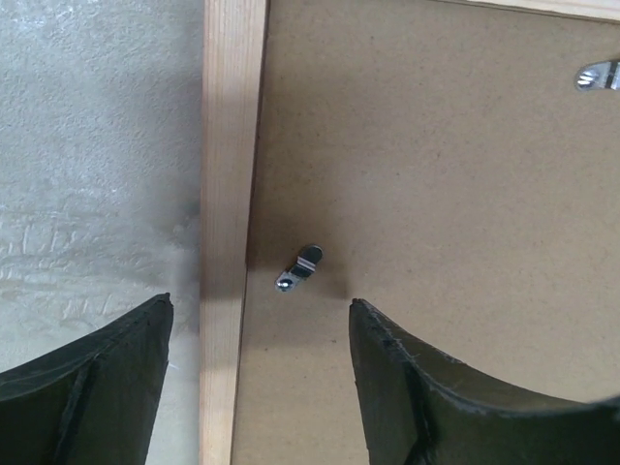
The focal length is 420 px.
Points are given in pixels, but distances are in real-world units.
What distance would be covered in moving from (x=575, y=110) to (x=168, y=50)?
0.433ft

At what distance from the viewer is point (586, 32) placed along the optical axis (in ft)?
0.43

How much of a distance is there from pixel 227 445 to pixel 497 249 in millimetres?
163

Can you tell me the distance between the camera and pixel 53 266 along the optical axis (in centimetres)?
14.3

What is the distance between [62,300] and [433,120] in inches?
5.82

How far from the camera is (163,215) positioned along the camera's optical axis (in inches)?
5.48

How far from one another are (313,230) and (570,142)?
0.10 m

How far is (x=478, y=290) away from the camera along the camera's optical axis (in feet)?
0.59

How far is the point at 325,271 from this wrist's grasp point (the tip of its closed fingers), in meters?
0.03

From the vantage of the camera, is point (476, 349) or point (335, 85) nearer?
point (335, 85)

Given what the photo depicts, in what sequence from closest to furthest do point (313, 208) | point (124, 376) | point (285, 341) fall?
point (124, 376) → point (313, 208) → point (285, 341)

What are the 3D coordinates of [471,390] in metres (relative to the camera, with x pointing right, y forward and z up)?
(0.027, 0.071, -0.027)

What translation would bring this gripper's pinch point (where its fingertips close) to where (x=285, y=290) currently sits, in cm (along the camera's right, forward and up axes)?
(0.8, 1.6, 0.3)

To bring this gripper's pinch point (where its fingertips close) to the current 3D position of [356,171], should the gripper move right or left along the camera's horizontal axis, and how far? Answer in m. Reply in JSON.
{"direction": "right", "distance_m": 0.033}

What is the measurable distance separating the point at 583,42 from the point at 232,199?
119mm

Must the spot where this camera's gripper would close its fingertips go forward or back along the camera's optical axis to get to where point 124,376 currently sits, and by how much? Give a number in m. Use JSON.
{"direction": "back", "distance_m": 0.051}

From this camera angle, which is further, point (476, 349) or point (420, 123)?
point (476, 349)

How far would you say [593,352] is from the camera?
0.714 ft

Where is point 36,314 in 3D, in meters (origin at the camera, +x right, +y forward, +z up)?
(-0.105, 0.152, -0.031)

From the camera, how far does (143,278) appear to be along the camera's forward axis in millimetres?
152

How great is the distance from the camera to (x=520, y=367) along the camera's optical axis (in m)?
0.21

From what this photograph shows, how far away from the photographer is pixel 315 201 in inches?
5.72

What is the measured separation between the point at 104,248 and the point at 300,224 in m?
0.07

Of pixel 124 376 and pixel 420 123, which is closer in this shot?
pixel 124 376

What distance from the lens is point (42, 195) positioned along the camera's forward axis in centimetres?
12.8

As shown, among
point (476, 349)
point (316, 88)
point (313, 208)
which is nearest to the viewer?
point (316, 88)

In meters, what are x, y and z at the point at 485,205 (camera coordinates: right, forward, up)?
(0.065, 0.158, 0.010)
